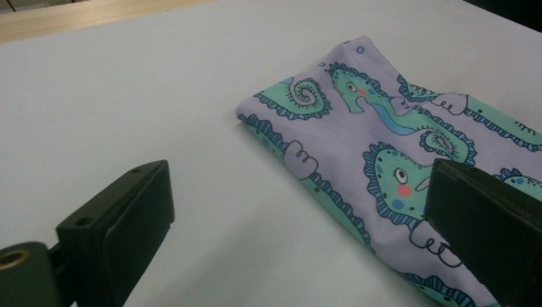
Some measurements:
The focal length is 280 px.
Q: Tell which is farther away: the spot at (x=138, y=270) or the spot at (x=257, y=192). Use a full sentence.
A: Of the two, the spot at (x=138, y=270) and the spot at (x=257, y=192), the farther is the spot at (x=257, y=192).
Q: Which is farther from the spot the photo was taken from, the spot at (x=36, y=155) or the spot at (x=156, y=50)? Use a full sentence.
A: As for the spot at (x=36, y=155) and the spot at (x=156, y=50), the farther away is the spot at (x=156, y=50).
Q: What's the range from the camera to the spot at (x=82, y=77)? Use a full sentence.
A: The estimated depth of the spot at (x=82, y=77) from the camera is 20.9 cm.
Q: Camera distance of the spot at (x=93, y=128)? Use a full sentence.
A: Judging by eye, the spot at (x=93, y=128) is 18.0 cm from the camera.
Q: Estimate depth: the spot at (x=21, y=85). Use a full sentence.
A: The spot at (x=21, y=85) lies at roughly 19.6 cm from the camera.
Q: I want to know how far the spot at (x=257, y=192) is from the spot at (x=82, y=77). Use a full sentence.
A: The direct distance between the spot at (x=257, y=192) and the spot at (x=82, y=77) works out to 16.4 cm.
